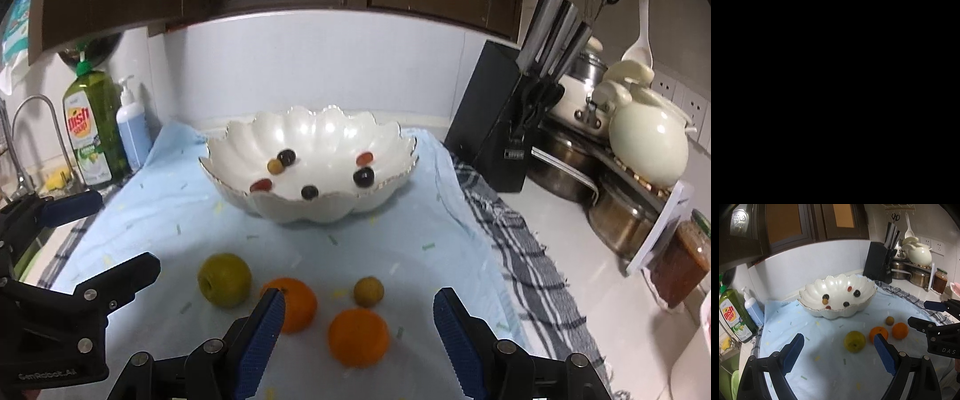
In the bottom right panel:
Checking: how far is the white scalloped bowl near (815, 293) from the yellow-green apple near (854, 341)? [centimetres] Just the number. 28.8
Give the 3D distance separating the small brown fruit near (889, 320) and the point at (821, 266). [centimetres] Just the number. 37.1
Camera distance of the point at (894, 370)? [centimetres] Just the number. 5.1
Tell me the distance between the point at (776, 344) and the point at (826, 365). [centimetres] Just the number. 17.0
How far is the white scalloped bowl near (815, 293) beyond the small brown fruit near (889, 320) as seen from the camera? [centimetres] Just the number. 17.1
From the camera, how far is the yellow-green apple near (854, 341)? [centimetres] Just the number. 17.8
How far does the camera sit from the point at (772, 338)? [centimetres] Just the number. 23.9
